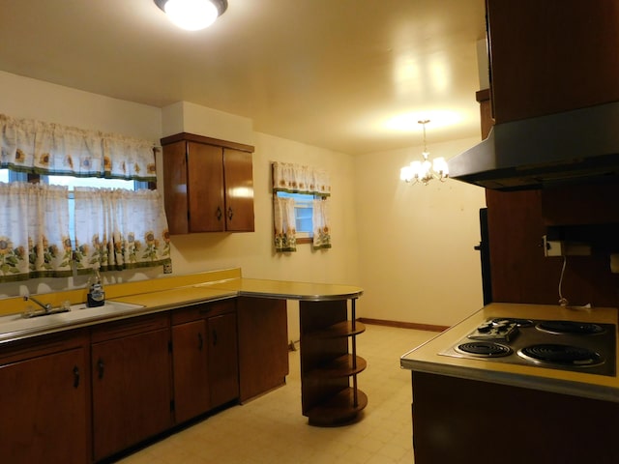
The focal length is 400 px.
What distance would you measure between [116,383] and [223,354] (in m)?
0.82

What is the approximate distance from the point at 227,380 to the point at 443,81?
284 cm

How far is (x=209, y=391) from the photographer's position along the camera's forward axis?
9.68 feet

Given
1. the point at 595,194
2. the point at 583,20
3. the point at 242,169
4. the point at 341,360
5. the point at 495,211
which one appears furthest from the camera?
the point at 242,169

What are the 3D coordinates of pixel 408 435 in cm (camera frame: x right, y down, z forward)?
(65, 134, 264)

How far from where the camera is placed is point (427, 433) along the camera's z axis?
1.45 m

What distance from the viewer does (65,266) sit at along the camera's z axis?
271cm

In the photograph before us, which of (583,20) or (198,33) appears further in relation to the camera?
(198,33)

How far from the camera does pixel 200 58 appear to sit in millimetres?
2520

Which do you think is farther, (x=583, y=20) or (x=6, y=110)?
(x=6, y=110)

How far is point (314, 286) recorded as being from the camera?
308 centimetres

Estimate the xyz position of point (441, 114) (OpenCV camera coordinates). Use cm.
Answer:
(131, -117, 399)

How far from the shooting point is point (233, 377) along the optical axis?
3.13 metres

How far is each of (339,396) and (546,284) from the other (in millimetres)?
1641

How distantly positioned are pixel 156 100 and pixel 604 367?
10.8 ft

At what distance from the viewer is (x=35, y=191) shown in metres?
2.59

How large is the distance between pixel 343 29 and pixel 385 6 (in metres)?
0.29

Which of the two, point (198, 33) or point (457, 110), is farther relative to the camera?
point (457, 110)

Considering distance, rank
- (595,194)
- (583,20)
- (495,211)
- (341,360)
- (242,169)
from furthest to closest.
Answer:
(242,169) → (341,360) → (495,211) → (595,194) → (583,20)

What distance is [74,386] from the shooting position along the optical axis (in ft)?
7.37

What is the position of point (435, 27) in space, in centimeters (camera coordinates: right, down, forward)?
(71, -115, 226)

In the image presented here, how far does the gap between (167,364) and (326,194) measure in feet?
10.3

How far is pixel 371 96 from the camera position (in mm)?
3338
